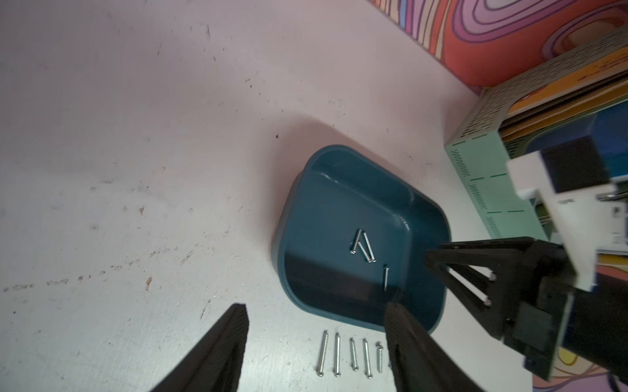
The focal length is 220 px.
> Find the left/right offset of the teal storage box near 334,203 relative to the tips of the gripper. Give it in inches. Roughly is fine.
My estimate is 1 inch right.
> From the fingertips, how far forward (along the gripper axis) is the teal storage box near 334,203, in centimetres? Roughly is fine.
Approximately 20 centimetres.
